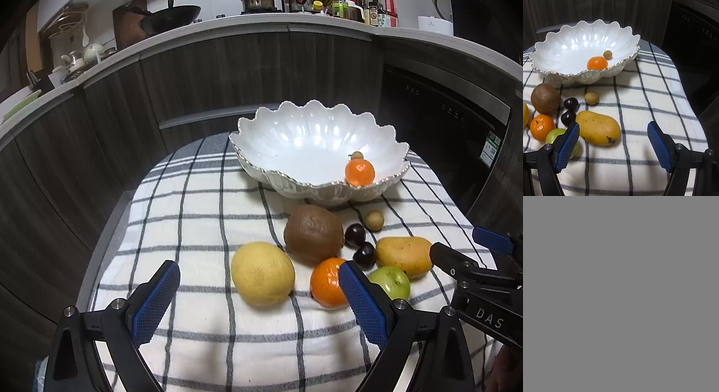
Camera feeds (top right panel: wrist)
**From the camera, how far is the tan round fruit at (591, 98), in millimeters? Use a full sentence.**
The distance from the camera to the tan round fruit at (591, 98) is 210 millimeters.

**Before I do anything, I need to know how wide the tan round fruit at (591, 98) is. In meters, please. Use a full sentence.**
The breadth of the tan round fruit at (591, 98) is about 0.03 meters.

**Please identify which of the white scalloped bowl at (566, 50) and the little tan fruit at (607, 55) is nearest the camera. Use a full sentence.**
Between the white scalloped bowl at (566, 50) and the little tan fruit at (607, 55), the one that comes first in depth is the little tan fruit.

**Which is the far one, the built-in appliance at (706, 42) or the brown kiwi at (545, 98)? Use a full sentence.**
Of the built-in appliance at (706, 42) and the brown kiwi at (545, 98), the one with the larger depth is the built-in appliance.

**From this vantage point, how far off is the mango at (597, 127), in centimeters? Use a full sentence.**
From the lens, the mango at (597, 127) is about 16 centimeters away.

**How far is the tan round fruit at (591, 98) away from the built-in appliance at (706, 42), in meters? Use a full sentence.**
In the real scene, the tan round fruit at (591, 98) and the built-in appliance at (706, 42) are separated by 0.49 meters, point to point.

